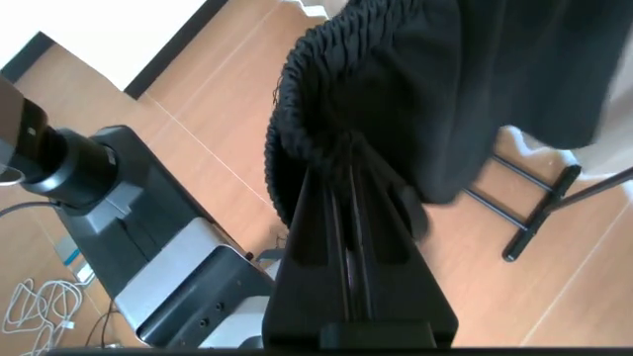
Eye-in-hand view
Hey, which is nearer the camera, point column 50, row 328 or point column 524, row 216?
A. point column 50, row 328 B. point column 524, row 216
B
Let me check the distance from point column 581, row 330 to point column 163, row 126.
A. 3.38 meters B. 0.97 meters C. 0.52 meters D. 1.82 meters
D
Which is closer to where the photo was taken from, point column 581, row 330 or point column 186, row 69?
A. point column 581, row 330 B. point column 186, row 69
A
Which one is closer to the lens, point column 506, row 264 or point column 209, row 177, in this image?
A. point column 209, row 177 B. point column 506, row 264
B
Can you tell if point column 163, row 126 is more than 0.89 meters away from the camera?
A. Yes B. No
A
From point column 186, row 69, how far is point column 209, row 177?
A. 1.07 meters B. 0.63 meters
B
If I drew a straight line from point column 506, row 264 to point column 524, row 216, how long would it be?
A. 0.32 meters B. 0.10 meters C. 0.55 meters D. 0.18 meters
D
